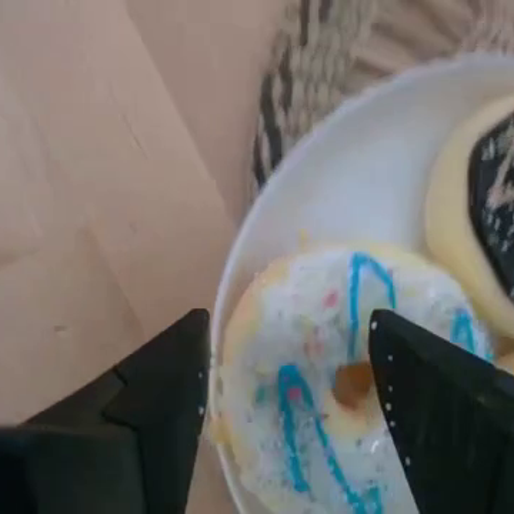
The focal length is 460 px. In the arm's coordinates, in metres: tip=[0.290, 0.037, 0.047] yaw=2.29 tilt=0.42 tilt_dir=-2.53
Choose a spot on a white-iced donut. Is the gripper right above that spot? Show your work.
White-iced donut: at (304, 427)
Spot straight below the gripper: (296, 330)
Error right in the image ≈ 0.002 m
Error up in the image ≈ -0.025 m
Image right, in the arm's axes = (cos(yaw), sin(yaw)) = (cos(2.29), sin(2.29)) = (-0.659, 0.752)
Image up, in the arm's axes = (-sin(yaw), cos(yaw)) = (-0.752, -0.659)
Move = error right × image right + error up × image up = 0.002 × (-0.659, 0.752) + (-0.025) × (-0.752, -0.659) = (0.017, 0.018) m
Target = tip + move = (0.290, 0.037) + (0.017, 0.018) = (0.307, 0.055) m
Length of the move = √(0.017² + 0.018²) = 0.025 m
Lined up (within 0.02 m)? 0.025 ≥ 0.02, so no
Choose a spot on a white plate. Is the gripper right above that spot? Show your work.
White plate: at (343, 194)
Spot straight below the gripper: (296, 330)
Error right in the image ≈ 0.019 m
Error up in the image ≈ 0.041 m
Image right, in the arm's axes = (cos(yaw), sin(yaw)) = (cos(2.29), sin(2.29)) = (-0.659, 0.752)
Image up, in the arm's axes = (-sin(yaw), cos(yaw)) = (-0.752, -0.659)
Move = error right × image right + error up × image up = 0.019 × (-0.659, 0.752) + 0.041 × (-0.752, -0.659) = (-0.043, -0.013) m
Target = tip + move = (0.290, 0.037) + (-0.043, -0.013) = (0.247, 0.024) m
Length of the move = √((-0.043)² + (-0.013)²) = 0.045 m
Lined up (within 0.02 m)? 0.045 ≥ 0.02, so no
